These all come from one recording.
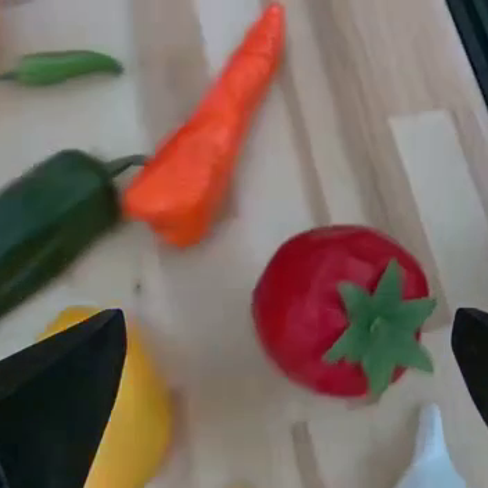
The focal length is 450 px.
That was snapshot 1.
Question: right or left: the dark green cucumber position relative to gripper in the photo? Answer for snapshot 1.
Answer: Left.

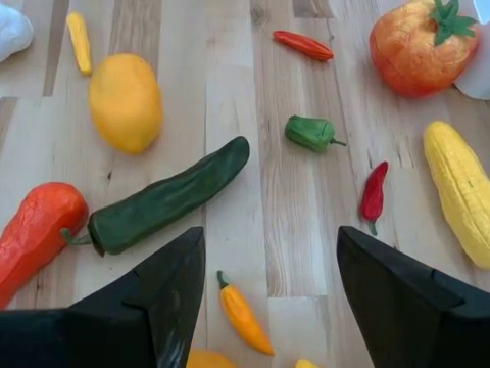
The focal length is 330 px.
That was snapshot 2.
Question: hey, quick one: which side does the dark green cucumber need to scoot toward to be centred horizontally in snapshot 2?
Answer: Right.

